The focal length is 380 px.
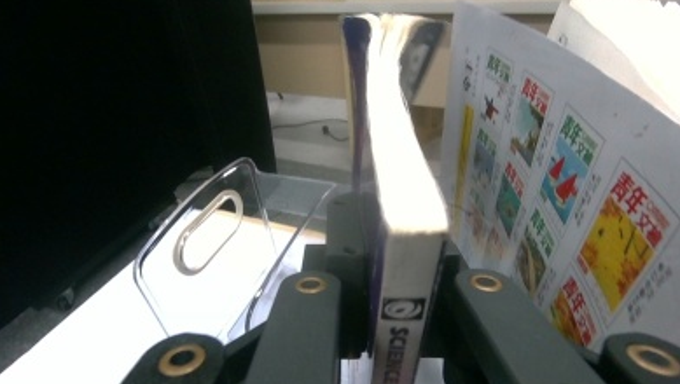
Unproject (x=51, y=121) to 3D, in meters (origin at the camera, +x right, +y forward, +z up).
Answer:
(-0.811, 1.065, 0.199)

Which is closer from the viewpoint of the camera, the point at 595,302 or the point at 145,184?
the point at 595,302

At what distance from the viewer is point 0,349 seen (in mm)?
1122

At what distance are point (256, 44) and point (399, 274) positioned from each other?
4.389 feet

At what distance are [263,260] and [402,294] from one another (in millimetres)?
382

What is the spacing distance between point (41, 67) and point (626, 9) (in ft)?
4.189

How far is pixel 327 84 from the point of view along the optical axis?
1.668 m

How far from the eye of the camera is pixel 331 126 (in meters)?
2.210

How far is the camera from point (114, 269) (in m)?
1.383

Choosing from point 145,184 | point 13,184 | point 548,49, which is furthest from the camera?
point 145,184

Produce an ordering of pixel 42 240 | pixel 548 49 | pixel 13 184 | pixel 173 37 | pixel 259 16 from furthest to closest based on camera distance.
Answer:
pixel 259 16 > pixel 173 37 > pixel 42 240 > pixel 13 184 > pixel 548 49

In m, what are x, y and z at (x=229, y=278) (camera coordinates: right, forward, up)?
(-0.119, 0.411, -0.094)

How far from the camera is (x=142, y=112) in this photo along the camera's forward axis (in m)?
1.318

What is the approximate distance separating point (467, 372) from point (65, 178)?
4.483ft

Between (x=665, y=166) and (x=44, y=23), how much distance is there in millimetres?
1319

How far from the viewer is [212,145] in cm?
150.8

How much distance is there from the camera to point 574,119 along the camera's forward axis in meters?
0.091

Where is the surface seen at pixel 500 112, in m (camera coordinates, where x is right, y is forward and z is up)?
(0.070, 0.167, 0.035)

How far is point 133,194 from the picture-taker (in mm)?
1380

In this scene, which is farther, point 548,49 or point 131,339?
point 131,339

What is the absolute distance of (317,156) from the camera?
194.9 cm

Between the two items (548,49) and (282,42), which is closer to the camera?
(548,49)

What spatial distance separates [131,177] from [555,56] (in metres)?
1.484
